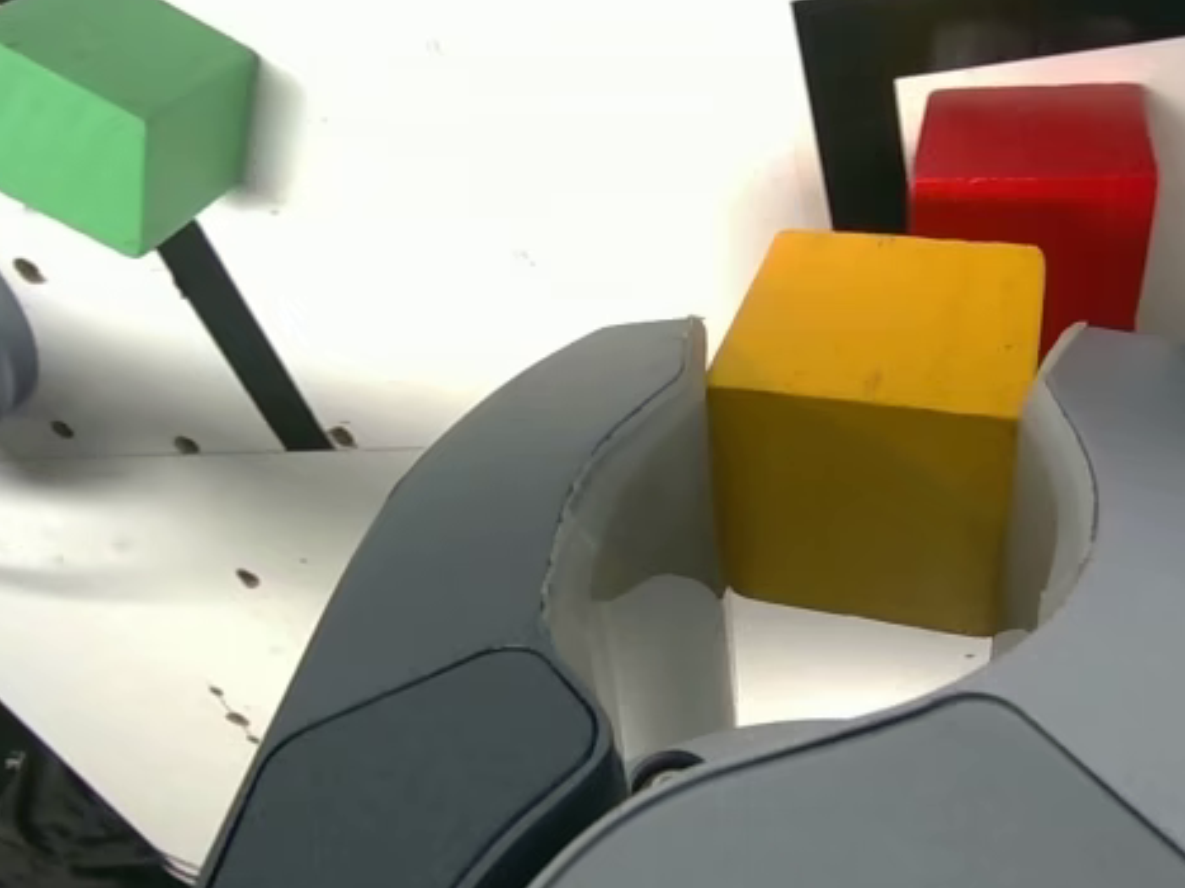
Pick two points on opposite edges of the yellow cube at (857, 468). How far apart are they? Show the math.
Actual size ≈ 4.9 cm
Edges: (835, 611), (893, 237)
Size in the image = √((893 - 835)² + (611 - 237)²) = 378 px
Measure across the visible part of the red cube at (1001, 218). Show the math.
Actual size ≈ 3.8 cm
Edges: (909, 218), (1150, 218)
Size in the image = 1150 - 909 = 241 px
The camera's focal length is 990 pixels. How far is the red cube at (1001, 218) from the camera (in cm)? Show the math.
Distance = focal length · actual size / size in the image = 990 · 3.8 / 241 = 15.6 cm
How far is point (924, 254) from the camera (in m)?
0.128
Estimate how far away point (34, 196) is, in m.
0.219
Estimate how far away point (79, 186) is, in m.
0.214
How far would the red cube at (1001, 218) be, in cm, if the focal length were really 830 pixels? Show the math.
Distance = focal length · actual size / size in the image = 830 · 3.8 / 241 = 13.1 cm
